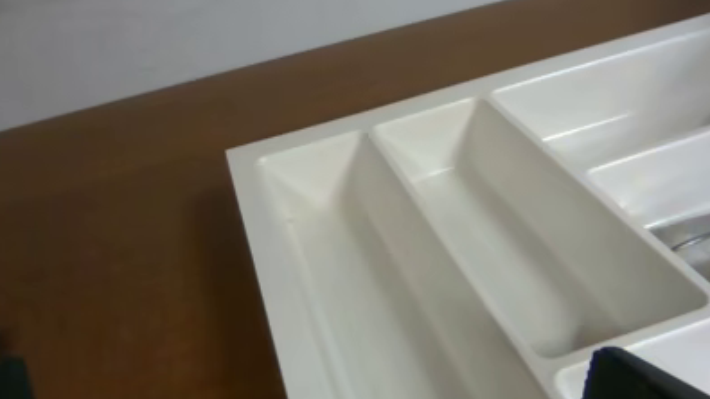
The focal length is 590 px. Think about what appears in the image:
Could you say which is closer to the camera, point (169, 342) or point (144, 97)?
point (169, 342)

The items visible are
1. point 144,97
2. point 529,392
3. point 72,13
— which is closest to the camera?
point 529,392

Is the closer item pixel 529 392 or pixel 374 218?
pixel 529 392

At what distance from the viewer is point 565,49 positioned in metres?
0.53

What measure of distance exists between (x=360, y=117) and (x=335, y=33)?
25.8 cm

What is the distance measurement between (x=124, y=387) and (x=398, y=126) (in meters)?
0.22

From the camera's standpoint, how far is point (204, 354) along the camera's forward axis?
1.013 feet

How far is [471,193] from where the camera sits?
0.39 metres

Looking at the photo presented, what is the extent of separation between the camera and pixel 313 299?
329mm

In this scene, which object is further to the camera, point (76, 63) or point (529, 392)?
point (76, 63)

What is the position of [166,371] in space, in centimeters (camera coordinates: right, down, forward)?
(-10.0, 9.0, 30.4)

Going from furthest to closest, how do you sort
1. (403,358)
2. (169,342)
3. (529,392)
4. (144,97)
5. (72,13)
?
(144,97), (72,13), (169,342), (403,358), (529,392)

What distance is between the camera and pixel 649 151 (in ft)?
1.09

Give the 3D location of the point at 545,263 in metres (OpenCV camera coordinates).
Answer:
(0.104, 0.035, 0.330)

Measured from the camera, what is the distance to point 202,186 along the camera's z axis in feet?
1.43

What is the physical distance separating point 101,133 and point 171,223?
0.594ft

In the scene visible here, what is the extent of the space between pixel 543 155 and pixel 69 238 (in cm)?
32.4

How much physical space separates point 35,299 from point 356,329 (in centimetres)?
21.0

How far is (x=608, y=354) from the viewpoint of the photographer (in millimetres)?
94

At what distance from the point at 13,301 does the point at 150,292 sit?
94 millimetres

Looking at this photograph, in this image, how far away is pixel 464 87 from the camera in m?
0.40

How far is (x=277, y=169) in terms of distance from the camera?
373mm

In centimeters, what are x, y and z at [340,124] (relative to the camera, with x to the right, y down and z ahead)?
(-1.0, -4.9, 38.5)
